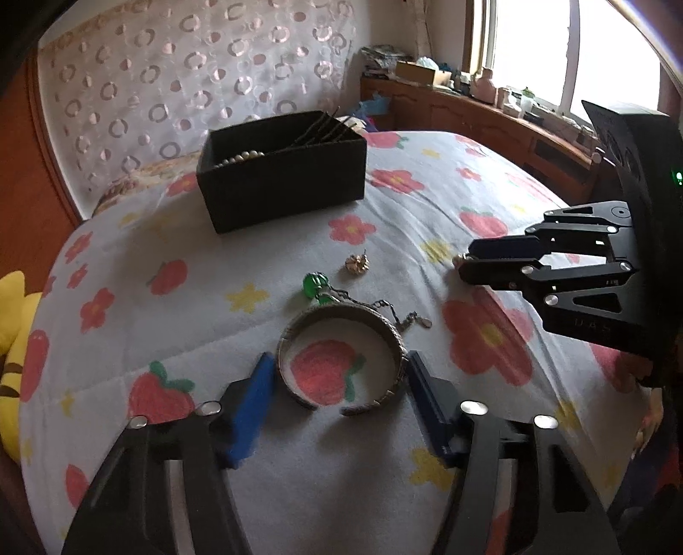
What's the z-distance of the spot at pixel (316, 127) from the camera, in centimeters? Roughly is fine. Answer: approx. 25 centimeters
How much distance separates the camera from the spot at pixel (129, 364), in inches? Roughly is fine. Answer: approx. 5 inches
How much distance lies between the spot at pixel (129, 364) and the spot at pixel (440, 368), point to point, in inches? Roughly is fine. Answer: approx. 7 inches
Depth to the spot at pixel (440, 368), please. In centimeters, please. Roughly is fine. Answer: approx. 12 centimeters
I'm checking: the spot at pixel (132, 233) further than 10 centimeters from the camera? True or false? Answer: true
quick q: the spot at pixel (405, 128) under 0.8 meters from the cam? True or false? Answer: false
